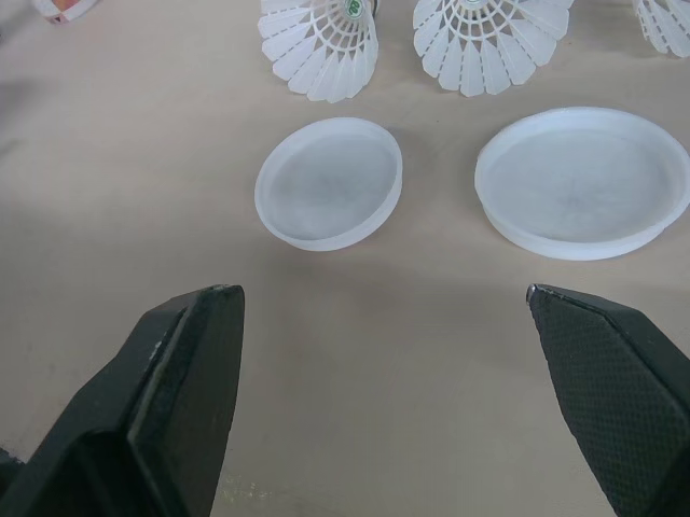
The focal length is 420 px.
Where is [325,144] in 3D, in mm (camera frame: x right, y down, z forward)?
(-10, -52, 194)

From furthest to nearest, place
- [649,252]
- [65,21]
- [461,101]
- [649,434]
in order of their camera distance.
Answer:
[65,21] > [461,101] > [649,252] > [649,434]

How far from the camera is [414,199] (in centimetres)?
16.4

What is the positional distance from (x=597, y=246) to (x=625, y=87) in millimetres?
74

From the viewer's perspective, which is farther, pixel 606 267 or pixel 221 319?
pixel 606 267

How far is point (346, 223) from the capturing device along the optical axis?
0.168 meters

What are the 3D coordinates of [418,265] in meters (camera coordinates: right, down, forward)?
(0.025, 0.003, 0.149)

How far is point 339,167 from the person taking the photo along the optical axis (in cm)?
18.5

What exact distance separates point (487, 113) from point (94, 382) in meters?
0.169

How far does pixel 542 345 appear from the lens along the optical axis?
9.4 centimetres

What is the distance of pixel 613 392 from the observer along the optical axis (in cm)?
7.0

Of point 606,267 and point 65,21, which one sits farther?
point 65,21

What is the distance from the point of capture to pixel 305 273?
16.2 cm

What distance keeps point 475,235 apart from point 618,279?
0.045 metres

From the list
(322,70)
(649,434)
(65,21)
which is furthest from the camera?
(65,21)

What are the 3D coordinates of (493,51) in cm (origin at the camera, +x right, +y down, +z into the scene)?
(6.6, -9.4, 19.1)

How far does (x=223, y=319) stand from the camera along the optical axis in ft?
0.268

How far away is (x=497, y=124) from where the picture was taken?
172mm

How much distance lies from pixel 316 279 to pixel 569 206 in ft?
0.300

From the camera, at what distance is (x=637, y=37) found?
0.174 m

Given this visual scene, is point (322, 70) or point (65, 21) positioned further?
point (65, 21)

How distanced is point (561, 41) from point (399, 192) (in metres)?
0.103

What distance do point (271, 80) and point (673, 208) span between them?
7.77 inches
